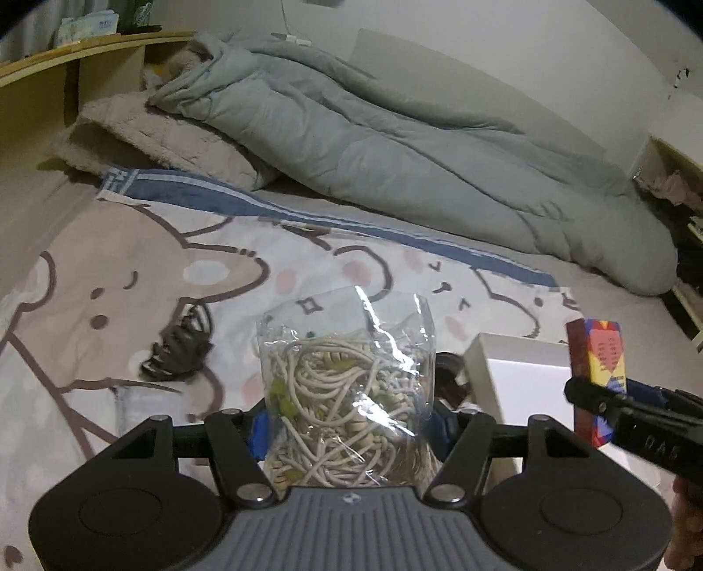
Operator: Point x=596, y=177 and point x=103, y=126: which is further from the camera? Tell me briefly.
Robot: Point x=596, y=177 is deeper.
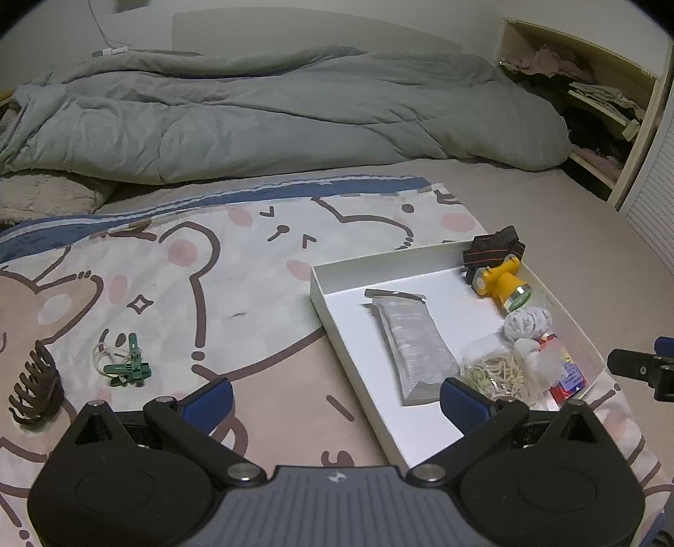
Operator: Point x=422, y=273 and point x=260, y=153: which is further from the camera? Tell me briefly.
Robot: Point x=260, y=153 is deeper.
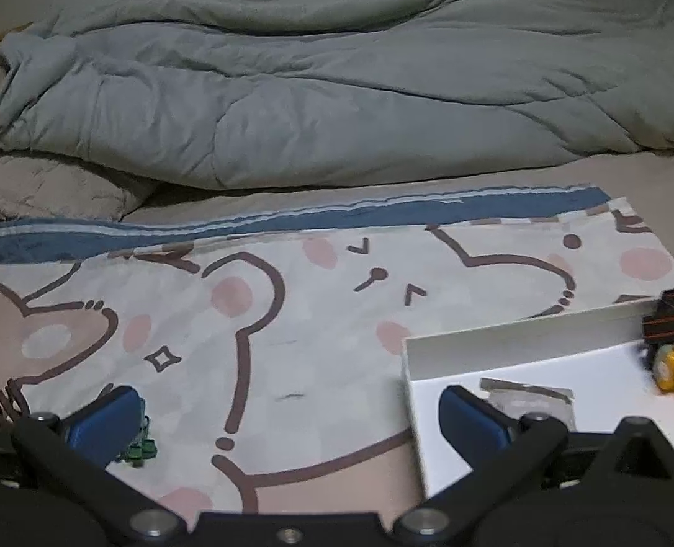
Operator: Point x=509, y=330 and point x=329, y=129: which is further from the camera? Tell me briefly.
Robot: Point x=329, y=129 is deeper.
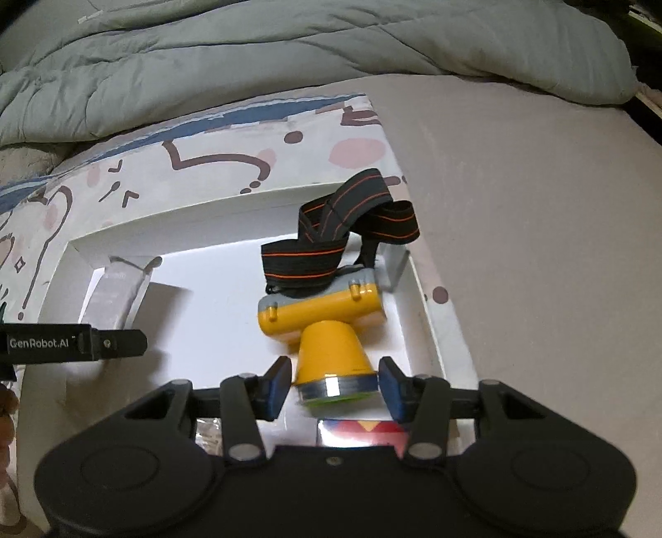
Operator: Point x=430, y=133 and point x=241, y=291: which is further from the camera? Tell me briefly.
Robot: Point x=430, y=133 is deeper.
